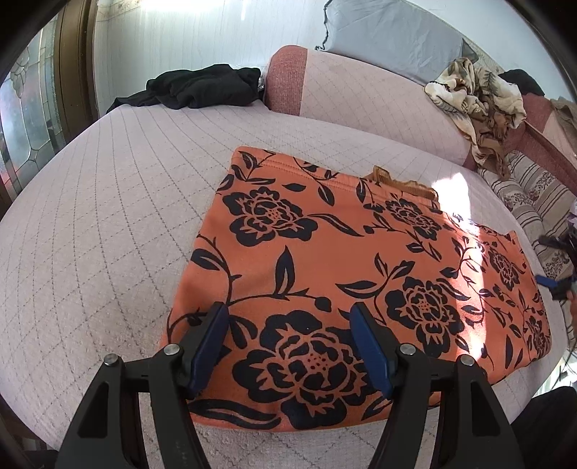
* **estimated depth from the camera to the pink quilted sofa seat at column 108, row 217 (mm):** 182
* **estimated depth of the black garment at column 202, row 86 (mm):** 390
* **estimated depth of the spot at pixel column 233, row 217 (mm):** 169
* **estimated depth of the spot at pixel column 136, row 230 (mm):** 177
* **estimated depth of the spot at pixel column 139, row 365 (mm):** 66
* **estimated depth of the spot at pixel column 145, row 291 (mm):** 142
